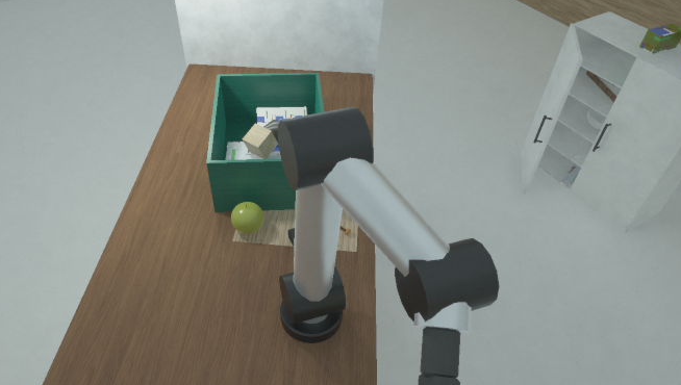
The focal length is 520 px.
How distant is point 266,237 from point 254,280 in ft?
0.439

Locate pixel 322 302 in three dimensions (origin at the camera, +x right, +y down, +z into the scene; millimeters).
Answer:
(-37, 221, 1044)

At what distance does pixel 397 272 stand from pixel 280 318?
1.428ft

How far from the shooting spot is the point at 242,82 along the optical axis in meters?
1.552

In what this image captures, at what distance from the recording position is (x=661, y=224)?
7.954ft

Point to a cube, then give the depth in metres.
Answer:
(260, 140), 1.362 metres

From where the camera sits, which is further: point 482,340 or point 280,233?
point 482,340

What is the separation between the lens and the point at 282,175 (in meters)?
1.300

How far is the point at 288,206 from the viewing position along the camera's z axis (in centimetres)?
137.8

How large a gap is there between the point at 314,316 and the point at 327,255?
199 mm

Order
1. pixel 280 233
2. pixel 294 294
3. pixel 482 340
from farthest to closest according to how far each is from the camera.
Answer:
pixel 482 340, pixel 280 233, pixel 294 294

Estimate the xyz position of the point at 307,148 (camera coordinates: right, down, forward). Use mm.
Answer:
(-46, -61, 718)

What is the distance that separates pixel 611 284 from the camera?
215.7cm

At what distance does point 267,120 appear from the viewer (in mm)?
1550

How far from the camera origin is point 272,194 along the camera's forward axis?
1341 millimetres

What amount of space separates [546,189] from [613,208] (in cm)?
30.1

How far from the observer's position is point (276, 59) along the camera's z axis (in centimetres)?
187.5

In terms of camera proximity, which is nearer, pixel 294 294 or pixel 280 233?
pixel 294 294
